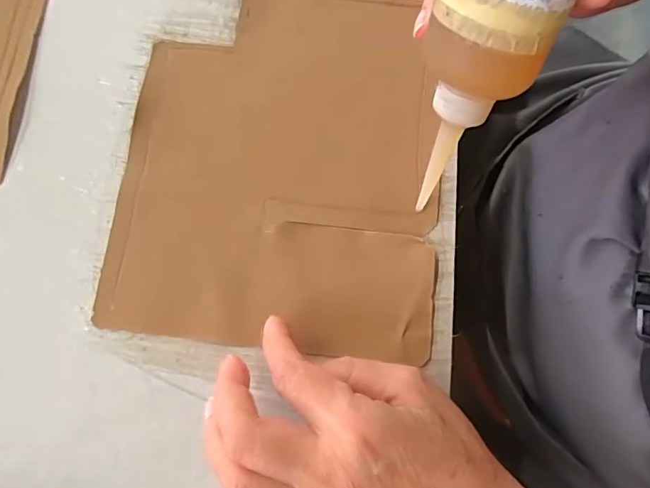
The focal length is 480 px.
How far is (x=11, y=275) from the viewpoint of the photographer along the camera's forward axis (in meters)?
0.284

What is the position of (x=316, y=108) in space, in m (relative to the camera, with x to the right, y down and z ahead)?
(-0.005, -0.086, 0.304)

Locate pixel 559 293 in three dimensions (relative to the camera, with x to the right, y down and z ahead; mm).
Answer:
(133, 28, 265)

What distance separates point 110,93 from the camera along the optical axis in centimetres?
31.3

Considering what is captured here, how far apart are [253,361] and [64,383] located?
0.328 ft

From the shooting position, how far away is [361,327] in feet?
0.880

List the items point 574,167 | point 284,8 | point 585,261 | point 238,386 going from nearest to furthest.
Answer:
point 238,386
point 585,261
point 574,167
point 284,8

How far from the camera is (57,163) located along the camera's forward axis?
0.300 m

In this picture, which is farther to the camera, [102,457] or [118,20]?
[118,20]

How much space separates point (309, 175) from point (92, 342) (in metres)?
0.154

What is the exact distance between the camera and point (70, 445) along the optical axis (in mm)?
255

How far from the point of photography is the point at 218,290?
0.276 metres

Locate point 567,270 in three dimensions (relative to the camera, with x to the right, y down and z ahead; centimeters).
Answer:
(13.5, 1.5, 25.9)

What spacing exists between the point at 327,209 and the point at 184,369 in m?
0.121

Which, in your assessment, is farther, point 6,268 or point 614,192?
point 6,268

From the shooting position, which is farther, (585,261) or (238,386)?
(585,261)

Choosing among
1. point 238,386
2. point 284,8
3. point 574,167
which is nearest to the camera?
point 238,386

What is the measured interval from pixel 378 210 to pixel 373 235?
0.054 feet

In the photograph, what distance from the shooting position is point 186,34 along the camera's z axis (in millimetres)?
323

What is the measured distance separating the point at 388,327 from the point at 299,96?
15.5cm

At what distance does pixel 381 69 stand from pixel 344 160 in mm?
68

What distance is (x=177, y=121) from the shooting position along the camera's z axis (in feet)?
0.978

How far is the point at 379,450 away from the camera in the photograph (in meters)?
0.201
